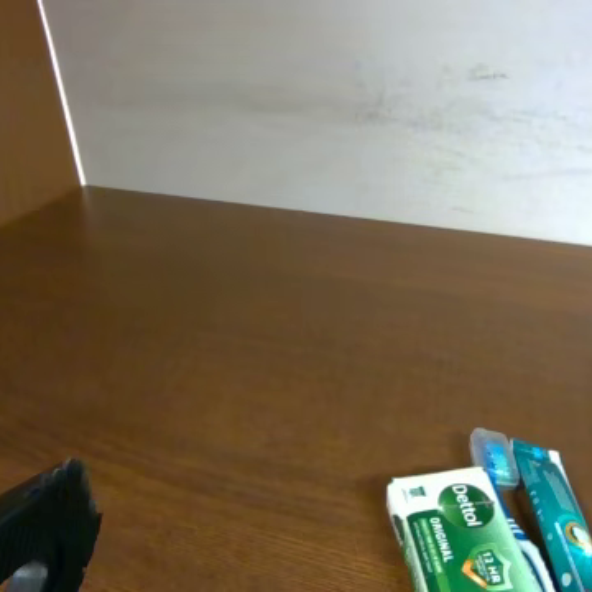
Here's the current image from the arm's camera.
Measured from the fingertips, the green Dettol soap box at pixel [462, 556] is 0.17 m away.
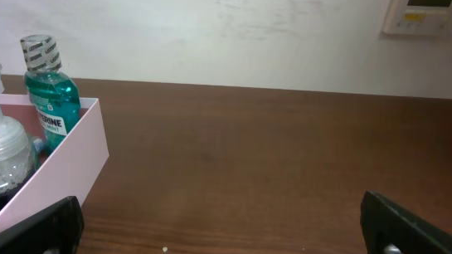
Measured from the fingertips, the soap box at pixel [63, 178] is 0.23 m away.
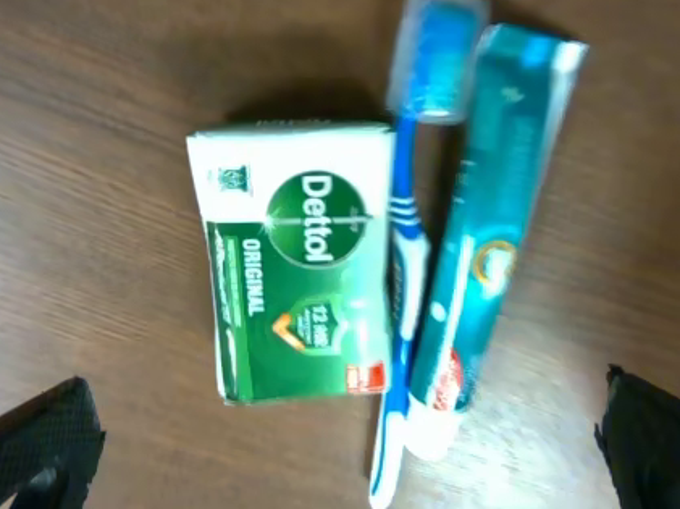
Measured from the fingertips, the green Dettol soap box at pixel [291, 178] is 0.07 m away.
